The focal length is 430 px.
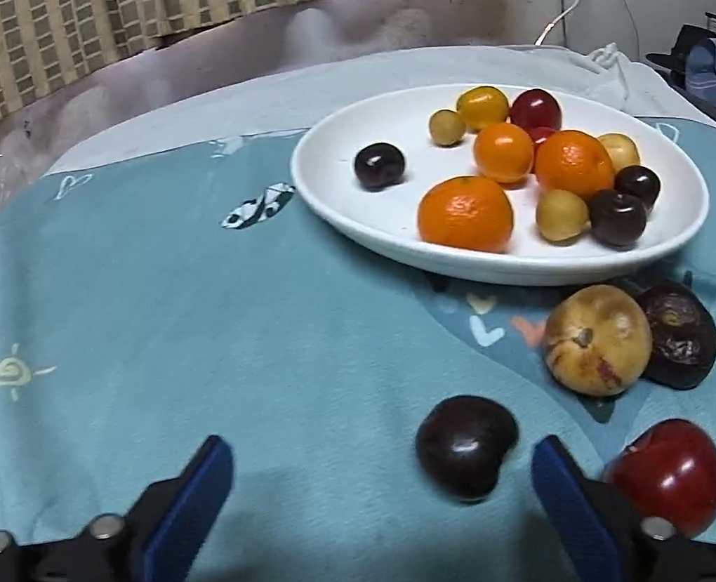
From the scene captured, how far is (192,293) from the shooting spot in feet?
0.72

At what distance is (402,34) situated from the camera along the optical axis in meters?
0.95

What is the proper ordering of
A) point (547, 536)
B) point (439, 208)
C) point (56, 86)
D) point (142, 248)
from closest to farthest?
point (547, 536)
point (439, 208)
point (142, 248)
point (56, 86)

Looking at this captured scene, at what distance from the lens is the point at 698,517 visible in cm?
7.8

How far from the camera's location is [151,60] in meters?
0.87

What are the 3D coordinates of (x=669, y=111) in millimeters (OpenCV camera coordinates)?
(292, -180, 308)

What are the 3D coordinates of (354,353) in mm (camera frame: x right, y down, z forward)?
(-1, 25, 174)

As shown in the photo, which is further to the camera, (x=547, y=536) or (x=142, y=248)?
(x=142, y=248)

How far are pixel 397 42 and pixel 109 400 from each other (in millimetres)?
1062

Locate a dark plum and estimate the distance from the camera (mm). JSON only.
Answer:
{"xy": [466, 456], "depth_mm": 114}

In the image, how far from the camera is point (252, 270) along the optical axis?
8.91 inches

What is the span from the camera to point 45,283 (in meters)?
0.25

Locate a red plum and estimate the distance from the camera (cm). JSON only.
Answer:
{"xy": [673, 477], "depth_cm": 8.6}

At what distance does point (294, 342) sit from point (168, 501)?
0.364 feet

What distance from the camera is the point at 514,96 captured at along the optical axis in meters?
0.33

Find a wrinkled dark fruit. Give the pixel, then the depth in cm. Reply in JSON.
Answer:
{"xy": [680, 336], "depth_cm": 13.3}

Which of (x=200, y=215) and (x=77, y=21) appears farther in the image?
(x=77, y=21)

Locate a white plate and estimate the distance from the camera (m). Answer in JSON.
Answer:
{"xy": [340, 185], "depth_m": 0.263}

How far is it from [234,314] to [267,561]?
0.386ft

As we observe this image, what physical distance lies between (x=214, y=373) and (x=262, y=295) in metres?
0.05

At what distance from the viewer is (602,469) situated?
0.12 meters
